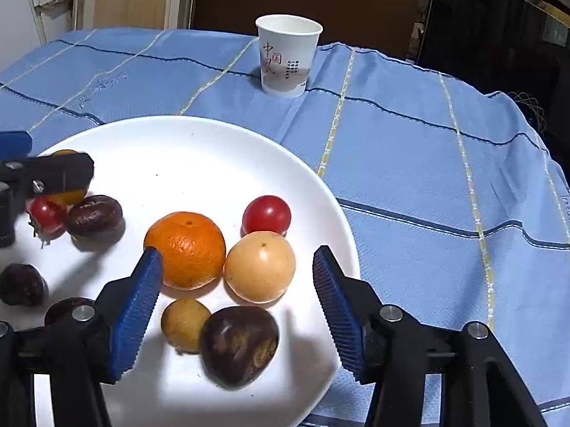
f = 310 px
Suppose a robot drags the orange located at column 190, row 245 a little to the left. Relative to the image, is that away from the centre or toward the centre?
=> away from the centre
If you cut out the paper cup located at column 289, row 38 and the orange located at column 190, row 245 and pasted them in a row keeping their left-to-right order, which would be leftmost, the paper cup located at column 289, row 38 or the orange located at column 190, row 245?
=> the orange
If you read the image row by row starting at the bottom edge, which of the paper cup located at column 289, row 38 or the red tomato located at column 267, row 212 comes up first?
=> the red tomato
To touch the paper cup located at column 289, row 38, would the camera have to travel farther than the red tomato located at column 267, row 212 is from it?
=> yes
